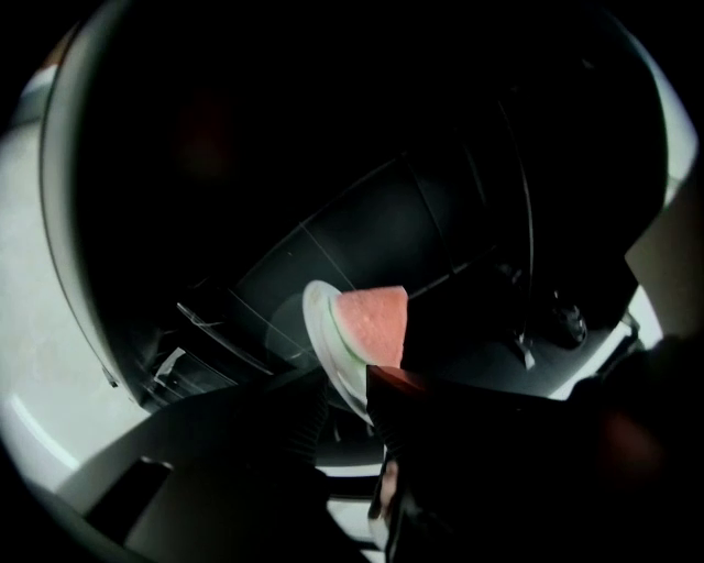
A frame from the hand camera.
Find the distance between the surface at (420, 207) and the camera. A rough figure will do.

0.27 m

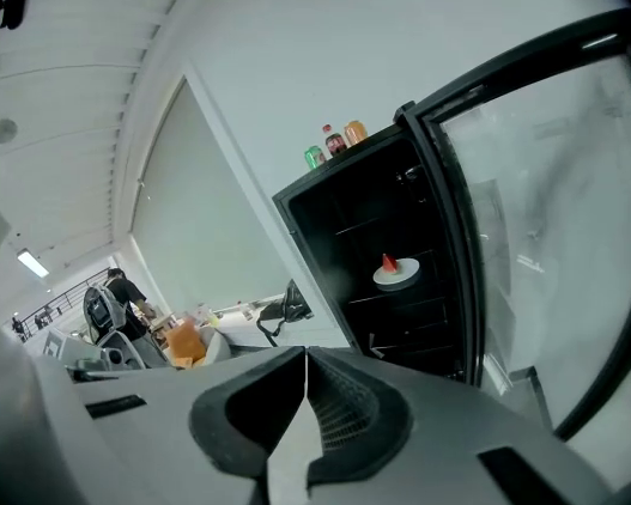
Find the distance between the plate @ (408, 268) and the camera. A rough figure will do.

0.54 m

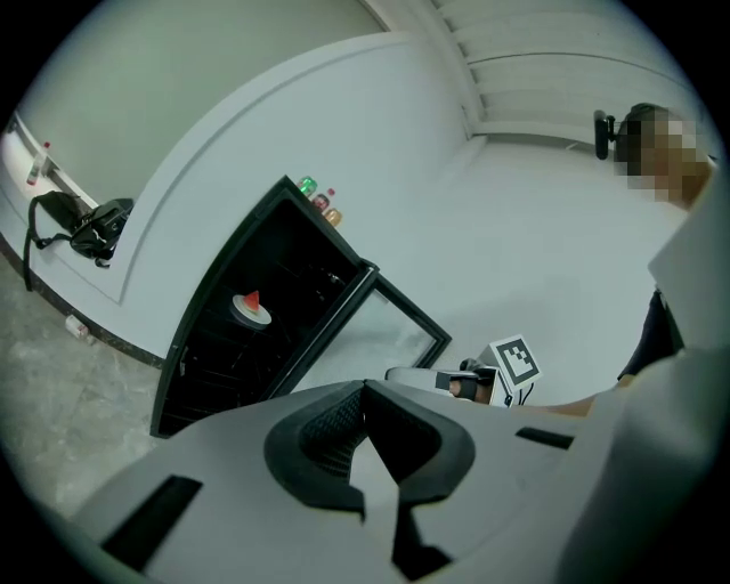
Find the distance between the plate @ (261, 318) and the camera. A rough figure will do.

0.55 m

